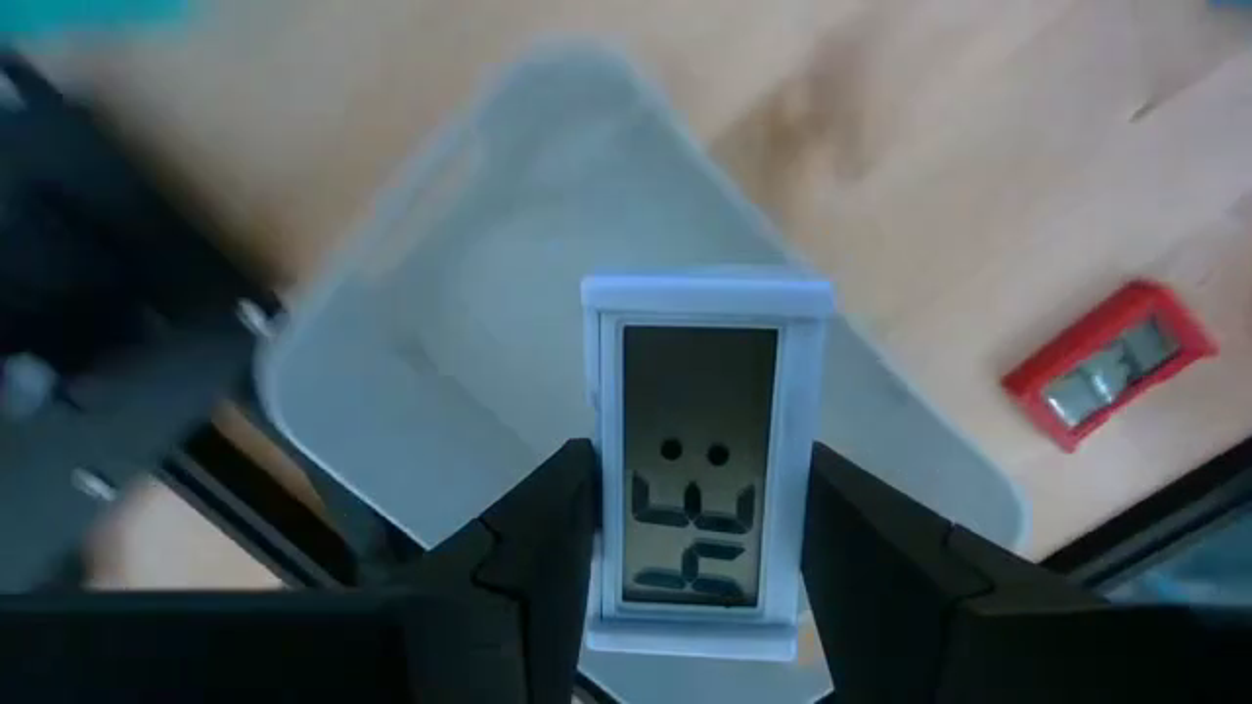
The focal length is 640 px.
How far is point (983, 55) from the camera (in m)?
0.211
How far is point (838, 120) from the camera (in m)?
0.219
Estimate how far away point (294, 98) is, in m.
0.222
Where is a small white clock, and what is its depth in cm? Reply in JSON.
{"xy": [707, 339], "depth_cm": 9.1}
